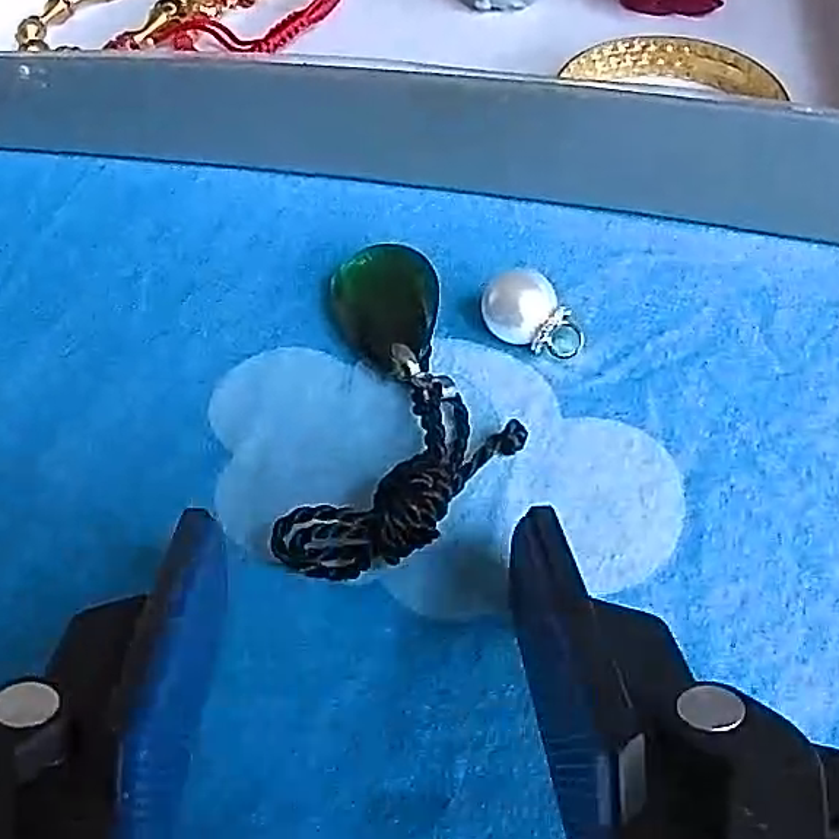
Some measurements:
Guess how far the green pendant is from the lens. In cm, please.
16.7 cm

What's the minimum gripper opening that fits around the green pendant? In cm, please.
2.1 cm

